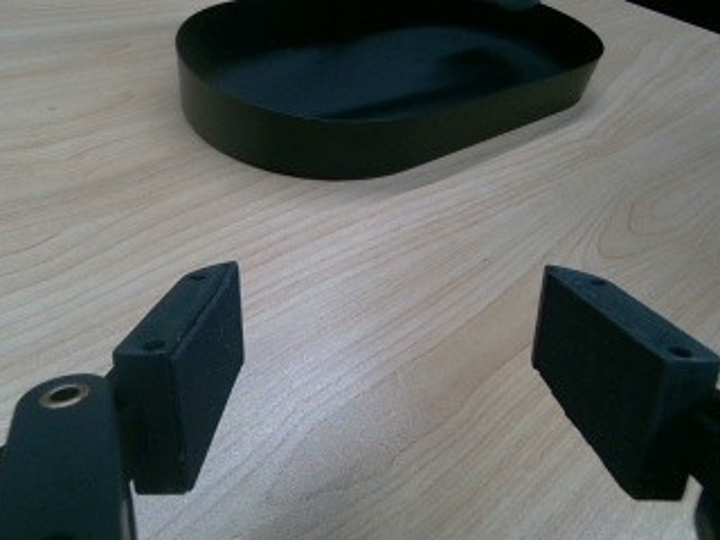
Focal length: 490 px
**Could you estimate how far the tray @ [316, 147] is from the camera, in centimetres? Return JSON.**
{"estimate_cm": 21.7}

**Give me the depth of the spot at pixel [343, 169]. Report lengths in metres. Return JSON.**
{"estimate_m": 0.227}

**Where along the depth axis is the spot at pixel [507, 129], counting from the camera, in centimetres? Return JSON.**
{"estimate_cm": 28.5}

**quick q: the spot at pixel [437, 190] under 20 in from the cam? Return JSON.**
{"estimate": true}

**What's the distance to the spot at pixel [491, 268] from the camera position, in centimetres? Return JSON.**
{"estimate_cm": 20.3}

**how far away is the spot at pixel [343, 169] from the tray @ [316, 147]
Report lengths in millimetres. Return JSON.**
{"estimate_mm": 17}

